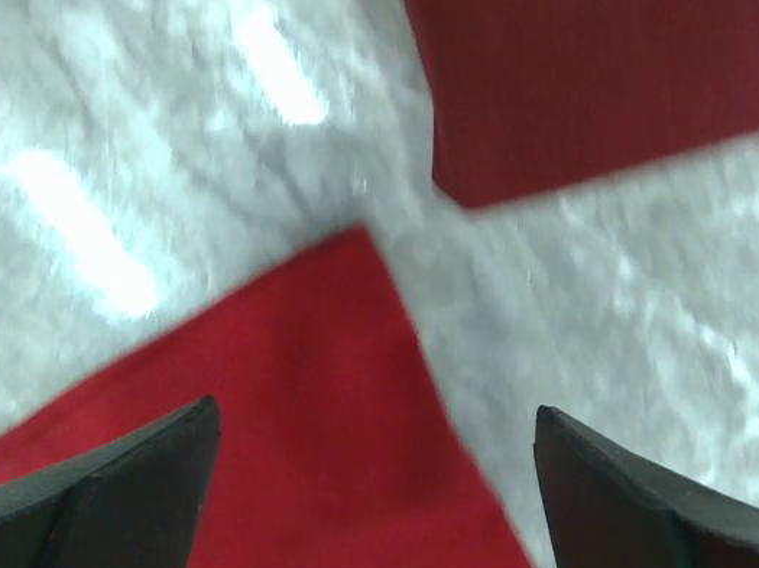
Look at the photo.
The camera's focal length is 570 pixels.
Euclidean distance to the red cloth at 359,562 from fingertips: 4.1 inches
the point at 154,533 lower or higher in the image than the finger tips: lower
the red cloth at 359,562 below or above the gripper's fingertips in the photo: below
